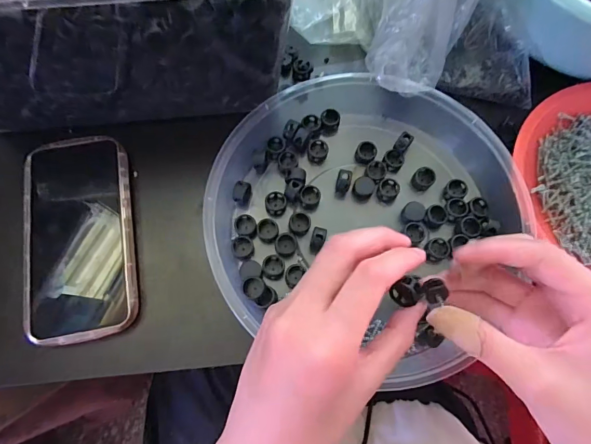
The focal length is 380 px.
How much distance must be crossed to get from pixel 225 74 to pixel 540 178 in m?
0.27

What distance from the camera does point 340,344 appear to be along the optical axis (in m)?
0.17

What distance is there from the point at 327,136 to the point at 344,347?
0.706 ft

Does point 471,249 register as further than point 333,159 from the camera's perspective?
No

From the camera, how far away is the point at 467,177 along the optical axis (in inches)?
12.69

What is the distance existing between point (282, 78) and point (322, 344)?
27.6 centimetres

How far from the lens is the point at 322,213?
1.054 ft

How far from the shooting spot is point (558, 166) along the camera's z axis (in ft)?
1.03

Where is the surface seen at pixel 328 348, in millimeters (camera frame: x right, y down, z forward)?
(15, 56, 169)

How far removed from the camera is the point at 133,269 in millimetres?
292

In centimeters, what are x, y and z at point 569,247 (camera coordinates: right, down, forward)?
(21.2, 2.0, 29.5)

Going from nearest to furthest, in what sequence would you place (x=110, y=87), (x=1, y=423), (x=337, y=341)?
(x=337, y=341) → (x=110, y=87) → (x=1, y=423)

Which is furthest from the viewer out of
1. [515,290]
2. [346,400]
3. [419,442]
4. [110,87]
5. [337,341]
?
[419,442]

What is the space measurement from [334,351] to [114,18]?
0.715 feet

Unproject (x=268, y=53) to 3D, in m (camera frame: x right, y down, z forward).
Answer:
(-0.019, -0.118, 0.269)

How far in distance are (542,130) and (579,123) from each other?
0.128ft

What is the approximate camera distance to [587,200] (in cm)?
30.5

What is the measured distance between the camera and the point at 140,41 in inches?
9.45

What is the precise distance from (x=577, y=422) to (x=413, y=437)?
276 mm

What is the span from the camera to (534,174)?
31.7 cm

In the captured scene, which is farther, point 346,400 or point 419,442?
point 419,442

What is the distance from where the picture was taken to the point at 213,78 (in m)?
0.28
